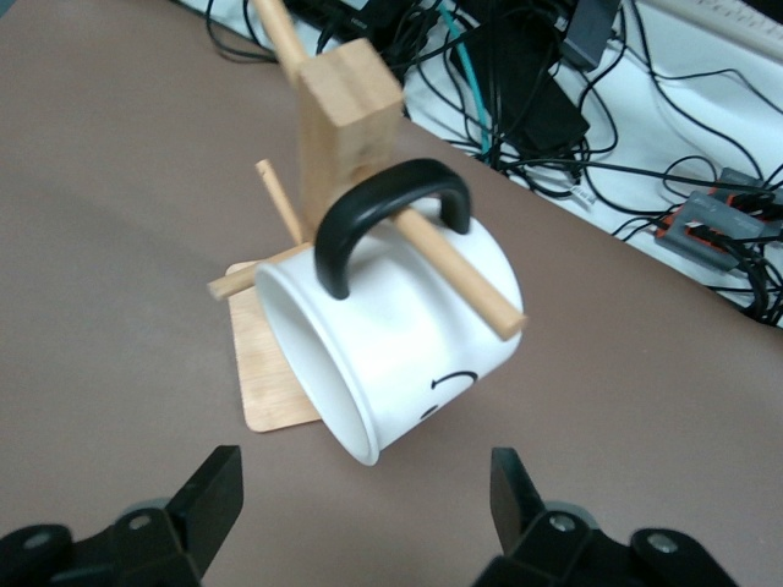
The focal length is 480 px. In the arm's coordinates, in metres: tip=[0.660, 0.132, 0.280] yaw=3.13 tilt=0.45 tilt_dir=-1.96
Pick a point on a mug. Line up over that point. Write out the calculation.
Mug: pixel (382, 343)
Where the gripper would land: (331, 468)
Error right in the picture ≈ 0.004 m
Error up in the picture ≈ 0.045 m
Picture right, in the arm's axes = (cos(yaw), sin(yaw)) = (cos(3.13), sin(3.13)) = (-1.000, 0.012)
Picture up, in the arm's axes = (-sin(yaw), cos(yaw)) = (-0.012, -1.000)
Move = error right × picture right + error up × picture up = 0.004 × (-1.000, 0.012) + 0.045 × (-0.012, -1.000) = (-0.005, -0.045) m
Target = tip + move = (0.660, 0.132) + (-0.005, -0.045) = (0.655, 0.087) m
Distance to move = √((-0.005)² + (-0.045)²) = 0.045 m
Lined up to begin with (within 0.02 m)? 0.045 ≥ 0.02, so no
